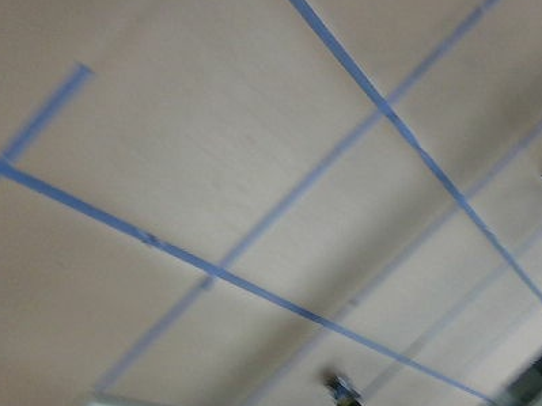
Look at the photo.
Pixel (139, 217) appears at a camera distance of four hundred sixty-three millimetres.
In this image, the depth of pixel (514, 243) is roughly six hundred eighteen millimetres.
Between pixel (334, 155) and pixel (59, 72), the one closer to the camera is pixel (59, 72).
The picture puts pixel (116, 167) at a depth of four hundred thirty-nine millimetres.
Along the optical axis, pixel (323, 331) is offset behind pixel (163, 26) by one hundred seventy-seven millimetres.
